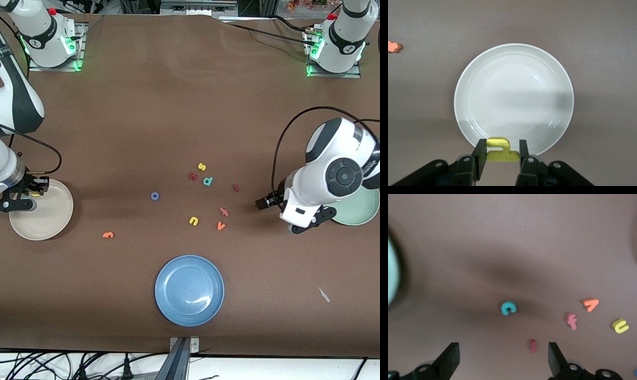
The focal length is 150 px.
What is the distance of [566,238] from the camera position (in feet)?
0.764

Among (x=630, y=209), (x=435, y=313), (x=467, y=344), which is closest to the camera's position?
(x=630, y=209)

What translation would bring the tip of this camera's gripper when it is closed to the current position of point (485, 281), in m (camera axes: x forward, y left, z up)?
(0.088, 0.037, 0.074)

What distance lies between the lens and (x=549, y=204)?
21.6cm

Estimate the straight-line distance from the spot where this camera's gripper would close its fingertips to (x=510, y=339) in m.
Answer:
0.134

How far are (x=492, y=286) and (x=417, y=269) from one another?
0.405 feet

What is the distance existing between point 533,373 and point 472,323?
0.178m

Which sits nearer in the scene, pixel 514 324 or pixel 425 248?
pixel 425 248

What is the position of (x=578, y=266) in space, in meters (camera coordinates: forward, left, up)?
(0.249, -0.108, 0.036)

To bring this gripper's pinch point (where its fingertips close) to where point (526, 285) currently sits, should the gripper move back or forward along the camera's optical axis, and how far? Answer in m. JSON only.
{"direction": "forward", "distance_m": 0.092}

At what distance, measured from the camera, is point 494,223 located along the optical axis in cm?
22.3

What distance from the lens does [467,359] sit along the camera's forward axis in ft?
1.006

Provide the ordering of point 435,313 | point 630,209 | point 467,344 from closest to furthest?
point 630,209 → point 435,313 → point 467,344

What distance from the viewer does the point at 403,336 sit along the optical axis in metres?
0.283

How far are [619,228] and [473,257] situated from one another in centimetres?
23.1

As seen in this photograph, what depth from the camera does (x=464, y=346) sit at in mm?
295

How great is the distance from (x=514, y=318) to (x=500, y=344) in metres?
0.066

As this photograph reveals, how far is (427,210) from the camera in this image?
21.4 centimetres

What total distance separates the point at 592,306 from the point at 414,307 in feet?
1.035

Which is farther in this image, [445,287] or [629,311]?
[629,311]

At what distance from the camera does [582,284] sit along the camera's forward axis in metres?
0.260

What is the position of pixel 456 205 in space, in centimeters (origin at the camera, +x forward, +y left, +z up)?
(21.3, 8.1, 11.9)

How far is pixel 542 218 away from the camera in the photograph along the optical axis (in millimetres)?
222

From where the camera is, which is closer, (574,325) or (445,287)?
(445,287)

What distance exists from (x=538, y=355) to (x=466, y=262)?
0.230 m

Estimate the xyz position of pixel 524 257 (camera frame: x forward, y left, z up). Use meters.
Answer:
(0.241, -0.017, 0.050)

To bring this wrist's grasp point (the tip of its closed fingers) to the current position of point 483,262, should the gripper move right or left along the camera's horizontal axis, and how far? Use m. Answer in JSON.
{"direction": "left", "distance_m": 0.038}
